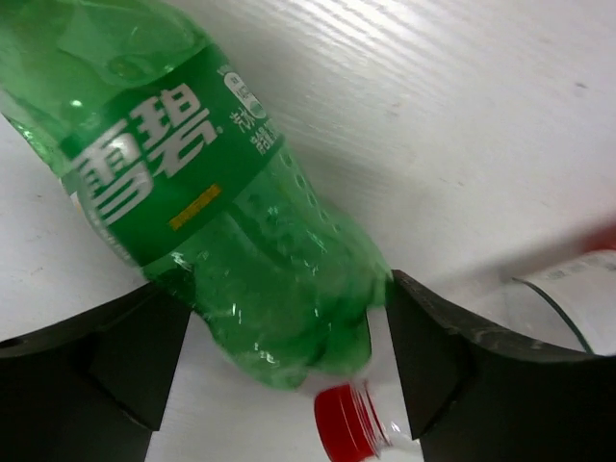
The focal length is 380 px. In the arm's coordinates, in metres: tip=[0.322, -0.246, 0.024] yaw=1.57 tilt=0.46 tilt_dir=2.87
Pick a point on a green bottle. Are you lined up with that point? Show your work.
Green bottle: at (122, 95)
Where the gripper would land: (287, 277)
Gap right in the picture: about -0.038 m
Gap up in the picture: about 0.072 m
Picture right, in the arm's axes = (cos(yaw), sin(yaw)) = (cos(1.57), sin(1.57)) = (0.001, 1.000)
Picture up, in the arm's axes = (-sin(yaw), cos(yaw)) = (-1.000, 0.001)
Move = gap right * picture right + gap up * picture up = -0.038 * (0.001, 1.000) + 0.072 * (-1.000, 0.001) = (-0.072, -0.038) m
New position = tip + move = (0.322, -0.246) + (-0.072, -0.038) = (0.250, -0.284) m
Distance to move = sqrt((-0.072)^2 + (-0.038)^2) = 0.081 m
Lined up (within 0.02 m)? 0.081 >= 0.02, so no
